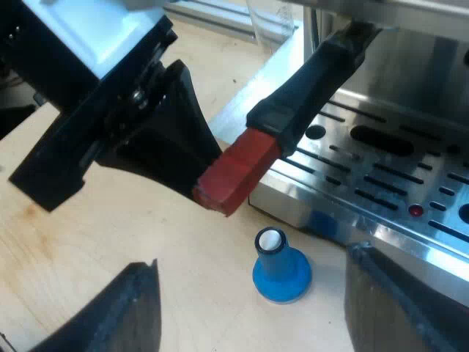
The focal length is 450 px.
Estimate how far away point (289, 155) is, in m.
0.25
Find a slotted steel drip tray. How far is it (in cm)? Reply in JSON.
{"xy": [381, 161], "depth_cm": 37.8}
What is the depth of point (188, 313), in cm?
39.7
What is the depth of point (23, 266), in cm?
46.6
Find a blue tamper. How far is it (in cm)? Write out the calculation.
Position in the image: (281, 268)
Edge pixels: (254, 264), (310, 264)
Span in pixels = 310 - 254 = 56 px
True span ≈ 4.8 cm
Depth = focal length × true span / span in pixels = 450 × 4.8 / 56 = 38.6 cm
